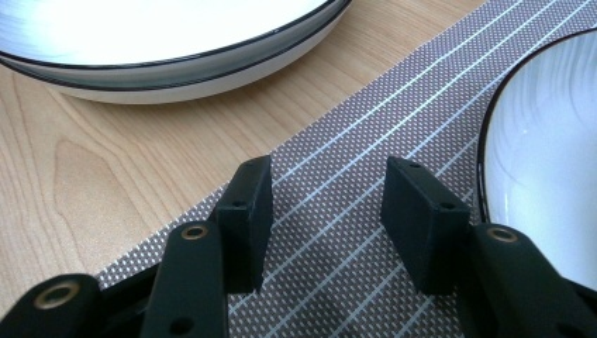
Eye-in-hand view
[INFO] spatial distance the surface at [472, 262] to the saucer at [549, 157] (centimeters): 8.0
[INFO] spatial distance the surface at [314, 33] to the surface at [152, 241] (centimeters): 9.5
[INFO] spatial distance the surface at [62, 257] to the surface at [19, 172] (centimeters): 4.5
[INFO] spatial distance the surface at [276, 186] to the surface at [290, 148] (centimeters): 1.8
